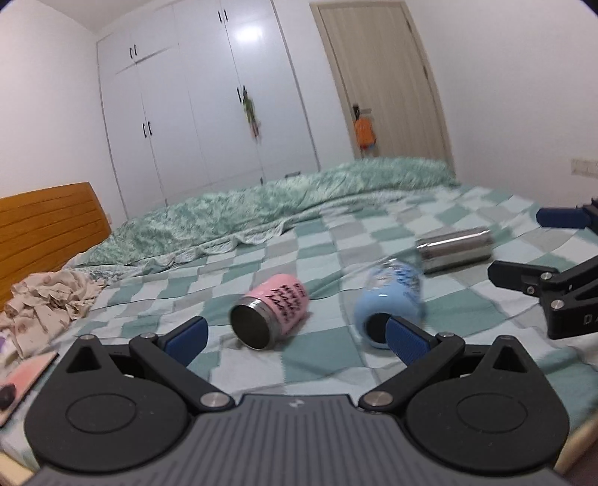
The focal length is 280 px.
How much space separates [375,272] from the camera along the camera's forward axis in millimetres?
362

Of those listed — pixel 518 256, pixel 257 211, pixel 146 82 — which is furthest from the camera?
pixel 146 82

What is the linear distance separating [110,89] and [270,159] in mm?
1699

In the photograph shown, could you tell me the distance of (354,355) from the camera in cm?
32.0

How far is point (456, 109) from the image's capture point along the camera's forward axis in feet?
6.11

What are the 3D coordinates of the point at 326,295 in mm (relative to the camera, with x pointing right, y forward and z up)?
(49, 487, -80)

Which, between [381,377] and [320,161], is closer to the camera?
[381,377]

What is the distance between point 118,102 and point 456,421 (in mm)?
2788

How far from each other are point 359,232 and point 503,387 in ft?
2.39

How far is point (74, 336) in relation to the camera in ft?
1.72

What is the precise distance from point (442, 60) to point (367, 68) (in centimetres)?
67.5

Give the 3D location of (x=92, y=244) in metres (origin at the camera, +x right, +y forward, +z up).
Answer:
(-1.364, 1.488, 0.031)

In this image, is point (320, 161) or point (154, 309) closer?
point (154, 309)

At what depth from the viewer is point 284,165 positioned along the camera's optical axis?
211.3 cm

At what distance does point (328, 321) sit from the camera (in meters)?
0.41

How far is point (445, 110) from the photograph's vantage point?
2013 mm

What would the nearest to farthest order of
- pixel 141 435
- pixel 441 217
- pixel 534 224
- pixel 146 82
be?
pixel 141 435
pixel 534 224
pixel 441 217
pixel 146 82

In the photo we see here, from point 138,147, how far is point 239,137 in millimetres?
907

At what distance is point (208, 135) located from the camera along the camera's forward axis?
2013mm

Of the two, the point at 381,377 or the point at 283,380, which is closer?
the point at 381,377

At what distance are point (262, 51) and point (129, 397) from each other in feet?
7.96

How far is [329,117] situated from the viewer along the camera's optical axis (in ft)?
6.64

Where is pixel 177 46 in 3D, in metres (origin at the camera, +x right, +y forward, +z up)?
(-1.035, 1.758, 1.734)
